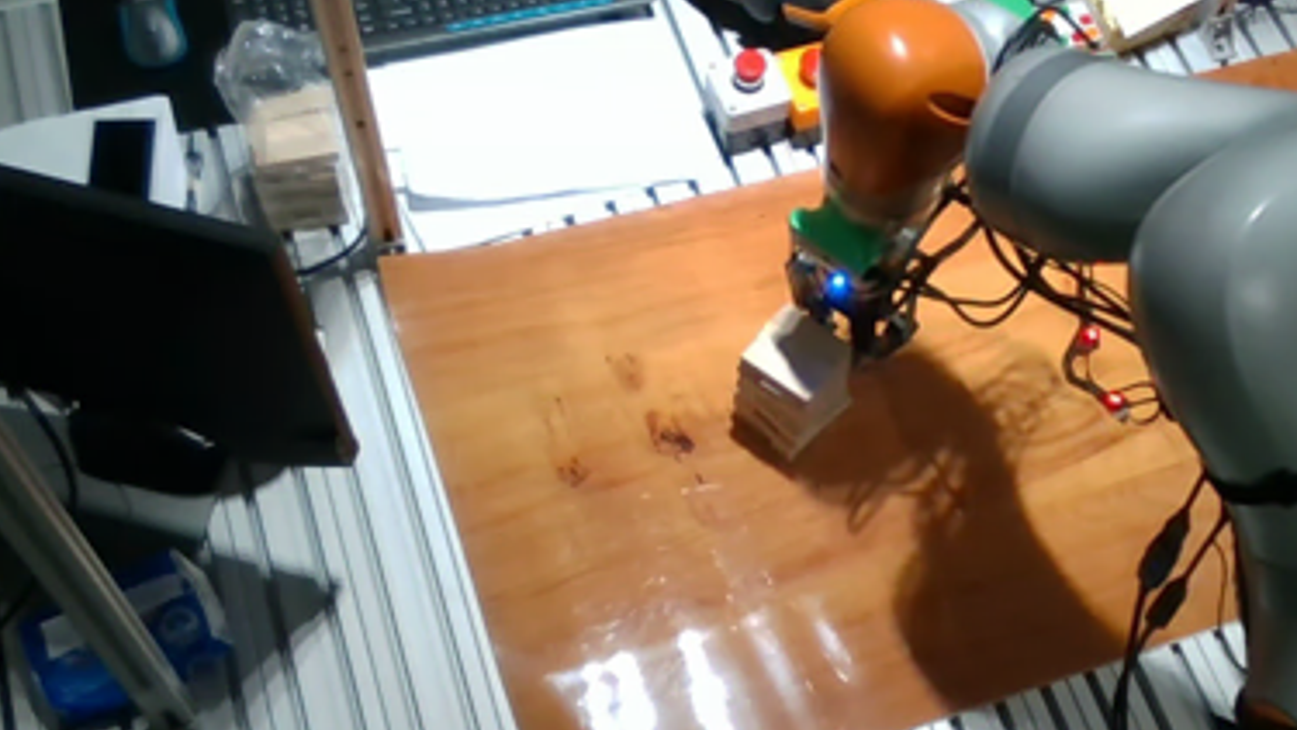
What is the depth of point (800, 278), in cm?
145.3
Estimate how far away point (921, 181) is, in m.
1.210
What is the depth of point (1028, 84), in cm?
101.6
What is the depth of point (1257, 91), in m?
0.962
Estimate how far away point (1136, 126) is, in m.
0.969
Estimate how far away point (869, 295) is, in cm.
137.6
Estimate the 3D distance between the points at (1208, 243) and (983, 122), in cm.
24.4
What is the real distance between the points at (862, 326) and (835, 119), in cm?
29.1
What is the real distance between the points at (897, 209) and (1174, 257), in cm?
42.7
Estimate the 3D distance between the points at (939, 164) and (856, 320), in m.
0.268
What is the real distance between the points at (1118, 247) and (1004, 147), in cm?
9.8
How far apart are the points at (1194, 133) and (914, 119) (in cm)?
24.4
